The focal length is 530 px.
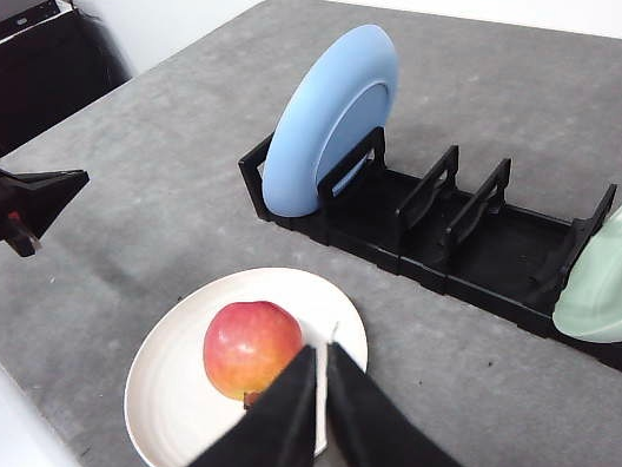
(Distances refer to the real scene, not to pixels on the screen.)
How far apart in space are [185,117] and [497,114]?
1.449 feet

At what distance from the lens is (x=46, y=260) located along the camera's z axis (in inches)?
24.47

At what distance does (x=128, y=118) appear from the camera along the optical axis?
0.831m

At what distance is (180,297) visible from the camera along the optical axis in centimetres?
53.5

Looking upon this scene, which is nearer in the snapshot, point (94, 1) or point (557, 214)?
point (557, 214)

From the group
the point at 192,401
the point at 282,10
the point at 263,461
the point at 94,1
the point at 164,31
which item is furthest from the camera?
the point at 94,1

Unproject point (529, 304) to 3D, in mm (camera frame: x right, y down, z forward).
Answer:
(173, 56, 419)

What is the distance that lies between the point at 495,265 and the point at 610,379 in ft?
0.421

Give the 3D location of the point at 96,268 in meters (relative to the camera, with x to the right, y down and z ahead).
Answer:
(-0.237, 0.038, 0.594)

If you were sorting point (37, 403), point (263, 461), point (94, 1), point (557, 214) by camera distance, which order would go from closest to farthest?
point (263, 461)
point (37, 403)
point (557, 214)
point (94, 1)

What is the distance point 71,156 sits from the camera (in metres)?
0.783

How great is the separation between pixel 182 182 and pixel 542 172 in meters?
0.424

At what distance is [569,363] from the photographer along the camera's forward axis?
1.315 ft

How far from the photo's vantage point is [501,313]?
17.30 inches

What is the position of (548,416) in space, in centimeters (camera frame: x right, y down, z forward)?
(16.8, 13.0, 37.6)

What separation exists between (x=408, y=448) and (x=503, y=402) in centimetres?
34.9

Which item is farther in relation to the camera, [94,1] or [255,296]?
[94,1]

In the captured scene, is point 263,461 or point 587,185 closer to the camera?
point 263,461

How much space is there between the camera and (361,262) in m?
0.519

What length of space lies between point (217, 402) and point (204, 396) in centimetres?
1.3

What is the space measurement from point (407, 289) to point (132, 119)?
546mm

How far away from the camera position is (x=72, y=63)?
165.4 cm

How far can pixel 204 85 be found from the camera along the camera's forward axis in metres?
0.860
